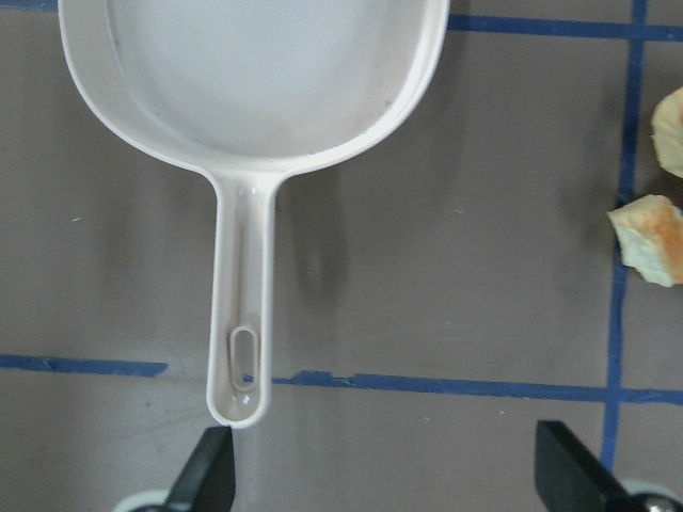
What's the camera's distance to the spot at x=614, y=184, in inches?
Approximately 11.9 in

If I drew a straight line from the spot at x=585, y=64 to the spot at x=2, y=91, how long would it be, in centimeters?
Approximately 35.3 cm

